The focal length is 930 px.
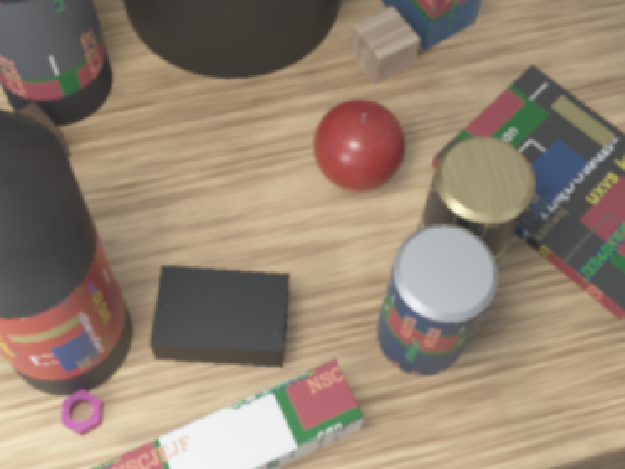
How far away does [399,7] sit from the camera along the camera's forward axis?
0.80m

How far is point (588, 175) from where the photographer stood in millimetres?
737

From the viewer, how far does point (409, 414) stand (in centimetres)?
66.5

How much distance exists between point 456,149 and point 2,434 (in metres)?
0.36

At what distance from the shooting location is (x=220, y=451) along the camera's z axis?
61.4 cm

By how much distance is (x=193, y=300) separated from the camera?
65.7cm

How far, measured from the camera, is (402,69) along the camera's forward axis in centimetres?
78.7

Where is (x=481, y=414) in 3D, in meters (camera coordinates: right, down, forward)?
(0.120, 0.128, 0.667)

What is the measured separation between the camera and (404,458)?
652 mm

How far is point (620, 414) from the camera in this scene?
2.198 ft

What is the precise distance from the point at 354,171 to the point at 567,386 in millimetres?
219

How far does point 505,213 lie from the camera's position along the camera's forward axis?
0.60m

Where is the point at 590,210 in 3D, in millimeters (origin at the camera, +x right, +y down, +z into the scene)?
(217, -19, 724)

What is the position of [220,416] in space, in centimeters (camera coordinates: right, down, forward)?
(-6.1, 12.0, 62.4)
